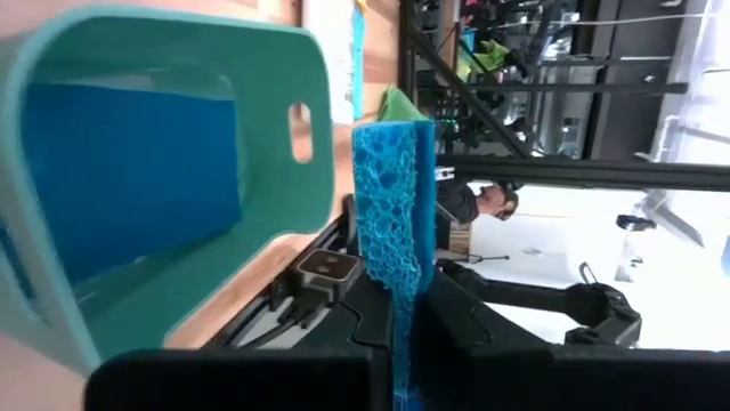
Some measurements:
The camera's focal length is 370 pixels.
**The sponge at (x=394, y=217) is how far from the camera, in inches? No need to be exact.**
about 3 inches

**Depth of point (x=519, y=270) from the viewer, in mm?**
about 4846 millimetres

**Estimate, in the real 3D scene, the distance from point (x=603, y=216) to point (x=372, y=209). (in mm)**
about 5360 millimetres

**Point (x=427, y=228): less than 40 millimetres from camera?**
no

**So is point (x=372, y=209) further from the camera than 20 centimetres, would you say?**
no

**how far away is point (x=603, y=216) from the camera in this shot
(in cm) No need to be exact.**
about 456 centimetres

